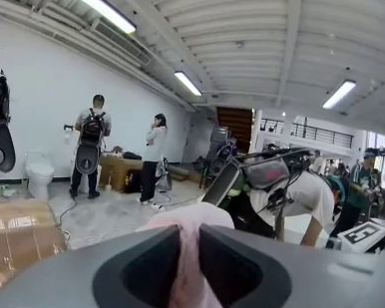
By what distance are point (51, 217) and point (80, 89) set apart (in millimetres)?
2631

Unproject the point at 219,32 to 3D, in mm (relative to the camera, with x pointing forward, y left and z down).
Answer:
(1860, -424, -1802)

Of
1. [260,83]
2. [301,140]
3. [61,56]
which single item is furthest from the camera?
[301,140]

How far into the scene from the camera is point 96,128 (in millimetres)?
1898

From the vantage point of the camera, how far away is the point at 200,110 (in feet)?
17.00

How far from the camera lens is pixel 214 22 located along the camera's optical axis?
5.497ft

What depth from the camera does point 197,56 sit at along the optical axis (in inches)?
102.88

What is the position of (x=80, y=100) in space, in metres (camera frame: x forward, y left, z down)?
(2.298, 2.076, -0.995)

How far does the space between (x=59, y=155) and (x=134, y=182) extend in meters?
1.50

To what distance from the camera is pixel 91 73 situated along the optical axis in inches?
91.51

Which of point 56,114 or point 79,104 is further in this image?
point 79,104

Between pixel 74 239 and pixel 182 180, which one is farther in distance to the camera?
pixel 182 180

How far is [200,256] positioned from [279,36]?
259.8 cm

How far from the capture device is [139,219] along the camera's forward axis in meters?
1.90

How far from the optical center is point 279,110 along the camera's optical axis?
3.58 meters

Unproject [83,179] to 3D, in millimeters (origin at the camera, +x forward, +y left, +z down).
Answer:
(2098, 1784, 427)

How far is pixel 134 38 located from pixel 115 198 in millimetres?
2671

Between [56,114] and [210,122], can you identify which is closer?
[56,114]

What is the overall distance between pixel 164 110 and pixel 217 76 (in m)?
1.90

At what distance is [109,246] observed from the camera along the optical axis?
2.67 inches

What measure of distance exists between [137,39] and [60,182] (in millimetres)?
2875

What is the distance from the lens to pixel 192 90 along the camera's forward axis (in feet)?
11.20

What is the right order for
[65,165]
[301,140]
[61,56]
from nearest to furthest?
[61,56], [65,165], [301,140]
